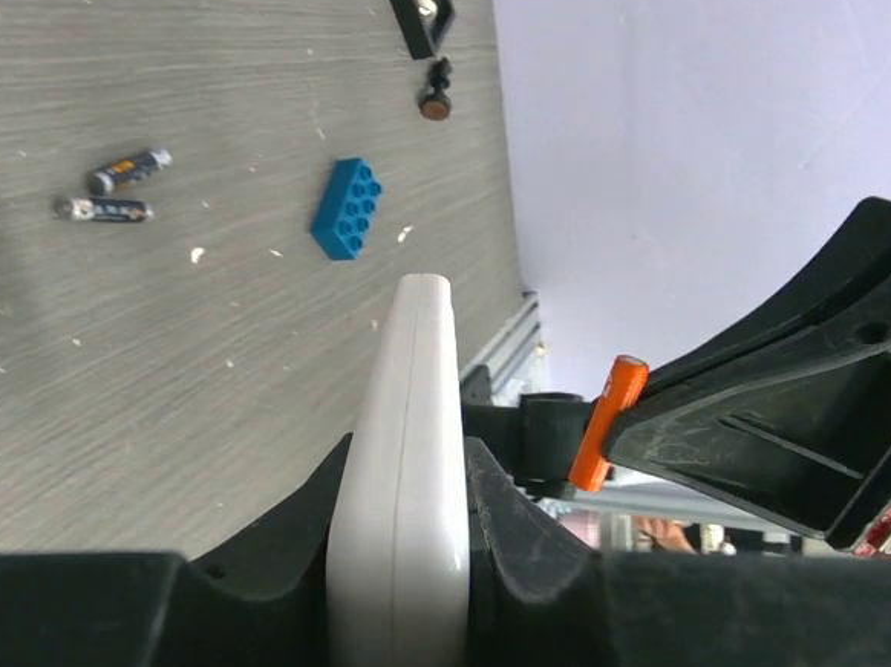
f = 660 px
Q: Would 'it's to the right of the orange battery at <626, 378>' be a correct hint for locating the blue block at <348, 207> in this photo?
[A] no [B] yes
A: A
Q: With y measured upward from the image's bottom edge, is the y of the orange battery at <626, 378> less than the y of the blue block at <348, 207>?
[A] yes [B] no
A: A
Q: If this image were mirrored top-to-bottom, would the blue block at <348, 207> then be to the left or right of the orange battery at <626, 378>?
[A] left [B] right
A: A
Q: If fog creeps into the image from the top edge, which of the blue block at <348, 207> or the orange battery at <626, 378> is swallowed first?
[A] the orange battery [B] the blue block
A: B
